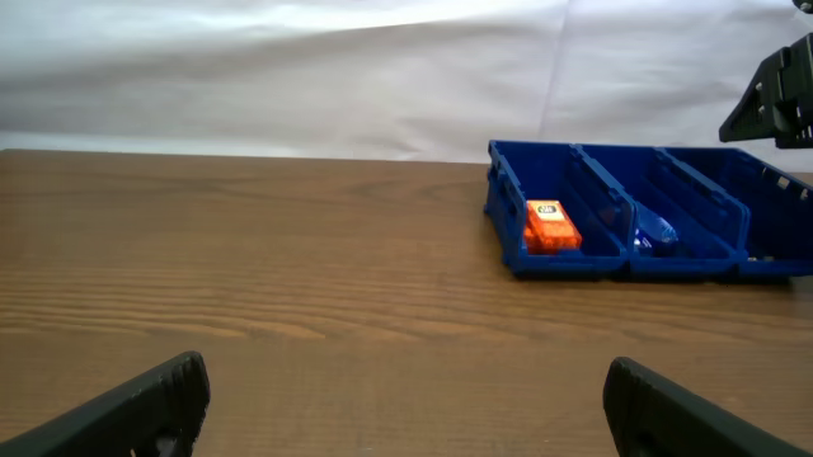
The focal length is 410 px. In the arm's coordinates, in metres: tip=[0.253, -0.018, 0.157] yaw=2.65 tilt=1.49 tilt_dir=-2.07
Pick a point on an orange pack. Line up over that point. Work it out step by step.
Orange pack: at (551, 235)
Going straight down, the gripper lands: below the image
Offset right in the image ≈ 0.130 m
Offset up in the image ≈ 0.264 m
Image right, in the arm's axes = (cos(yaw), sin(yaw)) = (cos(2.65), sin(2.65)) = (-0.882, 0.472)
Image up, in the arm's axes = (-sin(yaw), cos(yaw)) = (-0.472, -0.882)
Move = offset right × image right + offset up × image up = 0.130 × (-0.882, 0.472) + 0.264 × (-0.472, -0.882) = (-0.239, -0.171) m
New position = tip + move = (0.253, -0.018) + (-0.239, -0.171) = (0.014, -0.189) m
Distance to move = √((-0.239)² + (-0.171)²) = 0.294 m
Already lined up (within 0.02 m)? 0.294 ≥ 0.02, so no
